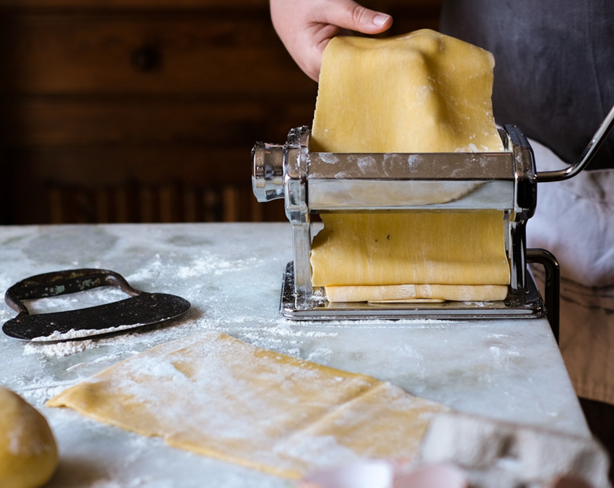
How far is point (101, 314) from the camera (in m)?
0.638
